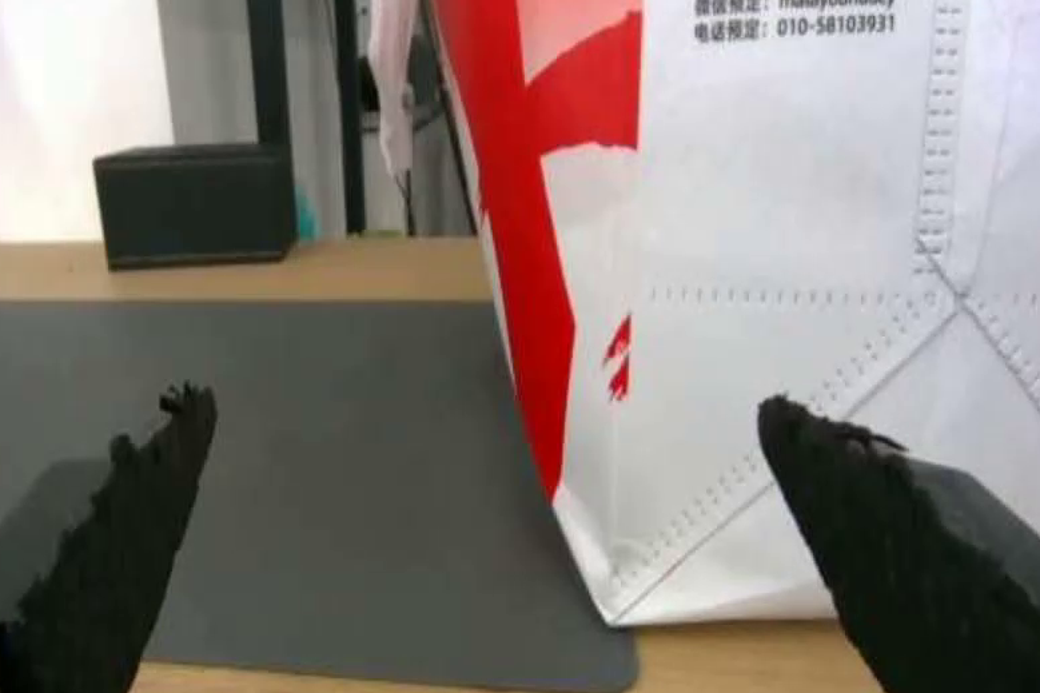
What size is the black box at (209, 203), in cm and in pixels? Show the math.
True span ~ 22.2 cm
Edges: (100, 210), (293, 198)
Span in the image = sqrt((293 - 100)**2 + (210 - 198)**2) = 193 px
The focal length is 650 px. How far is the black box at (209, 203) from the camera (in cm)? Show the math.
Distance from the camera = focal length * true span / span in the image = 650 * 22.2 / 193 = 74.8 cm
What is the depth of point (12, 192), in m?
0.931
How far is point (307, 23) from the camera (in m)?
1.308
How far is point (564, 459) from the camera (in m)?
0.270
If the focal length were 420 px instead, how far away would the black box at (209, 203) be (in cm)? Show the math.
Distance from the camera = focal length * true span / span in the image = 420 * 22.2 / 193 = 48.3 cm
